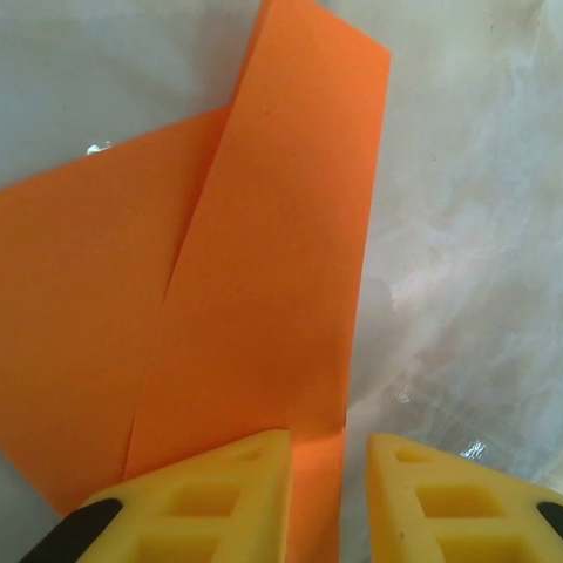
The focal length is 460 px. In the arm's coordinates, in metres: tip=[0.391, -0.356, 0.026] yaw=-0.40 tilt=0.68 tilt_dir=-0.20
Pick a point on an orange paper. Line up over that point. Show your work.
Orange paper: pixel (252, 294)
Spot straight below the gripper: (318, 445)
Error right in the image ≈ -0.013 m
Error up in the image ≈ 0.035 m
Image right, in the arm's axes = (cos(yaw), sin(yaw)) = (cos(-0.40), sin(-0.40)) = (0.921, -0.389)
Image up, in the arm's axes = (-sin(yaw), cos(yaw)) = (0.389, 0.921)
Move = error right × image right + error up × image up = -0.013 × (0.921, -0.389) + 0.035 × (0.389, 0.921) = (0.002, 0.037) m
New position = tip + move = (0.391, -0.356) + (0.002, 0.037) = (0.393, -0.319) m
Length of the move = √(0.002² + 0.037²) = 0.037 m
Lined up to begin with (within 0.02 m)? 0.037 ≥ 0.02, so no
